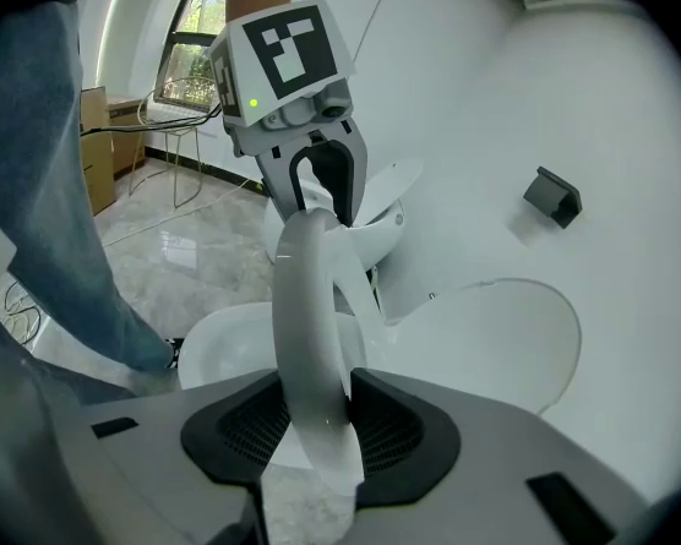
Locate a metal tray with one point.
Not in the image.
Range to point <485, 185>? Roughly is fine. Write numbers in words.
Seventy-two centimetres.
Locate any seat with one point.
<301, 316>
